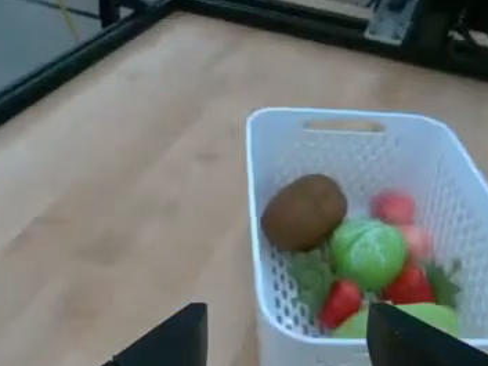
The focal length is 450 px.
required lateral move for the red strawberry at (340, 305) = right
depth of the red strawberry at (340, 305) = 276 mm
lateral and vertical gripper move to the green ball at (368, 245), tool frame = 65 mm right and 42 mm down
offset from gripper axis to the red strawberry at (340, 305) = 44 mm right and 72 mm down
